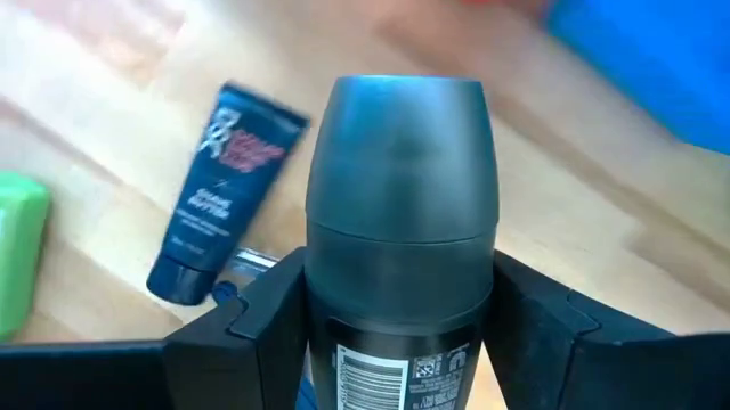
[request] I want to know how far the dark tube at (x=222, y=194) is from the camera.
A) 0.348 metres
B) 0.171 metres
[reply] B
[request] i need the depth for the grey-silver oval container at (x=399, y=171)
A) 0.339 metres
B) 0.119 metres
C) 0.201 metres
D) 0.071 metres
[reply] D
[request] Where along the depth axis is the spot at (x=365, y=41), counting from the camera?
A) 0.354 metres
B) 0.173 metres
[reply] B
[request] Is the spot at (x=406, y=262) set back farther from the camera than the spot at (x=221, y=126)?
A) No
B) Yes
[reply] A
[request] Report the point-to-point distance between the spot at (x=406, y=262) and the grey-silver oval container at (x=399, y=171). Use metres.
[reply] 0.018 metres
